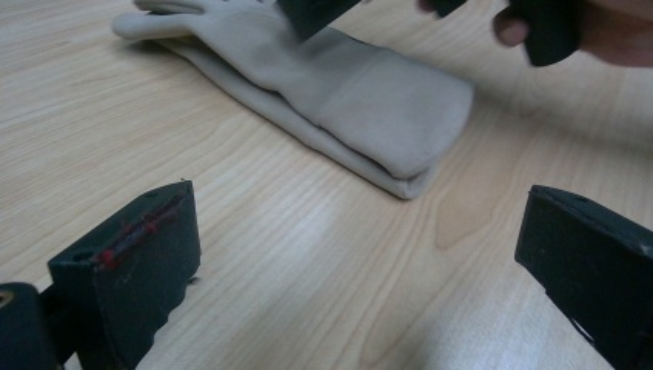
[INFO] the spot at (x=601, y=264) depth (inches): 2.6
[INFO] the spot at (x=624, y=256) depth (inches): 2.4
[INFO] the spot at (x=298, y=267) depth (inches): 5.2
